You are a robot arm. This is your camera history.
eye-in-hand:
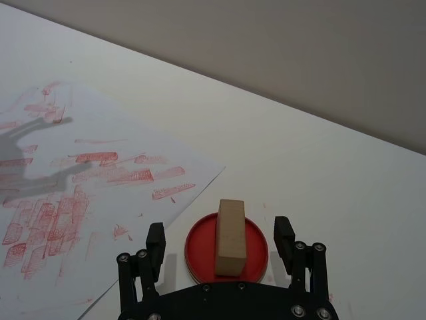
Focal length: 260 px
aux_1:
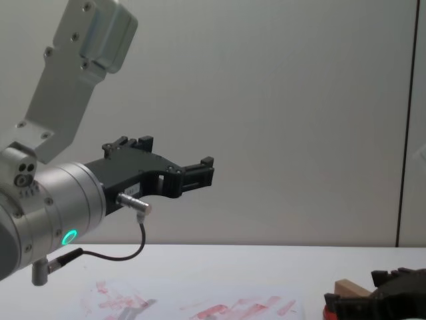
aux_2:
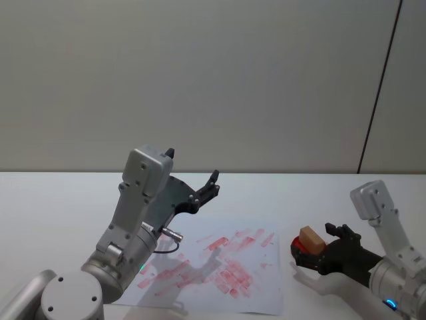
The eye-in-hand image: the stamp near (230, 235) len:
0.055 m
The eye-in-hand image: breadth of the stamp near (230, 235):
0.020 m
